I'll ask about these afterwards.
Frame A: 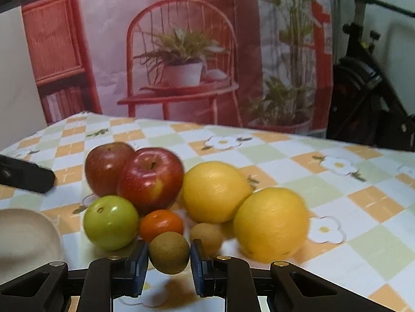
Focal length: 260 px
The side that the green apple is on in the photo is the left.
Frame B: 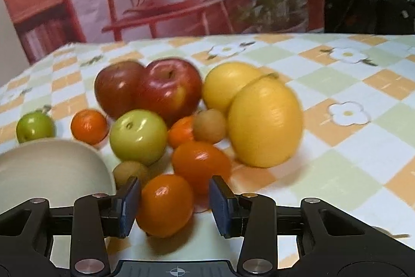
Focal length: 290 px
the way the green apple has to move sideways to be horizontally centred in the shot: right.
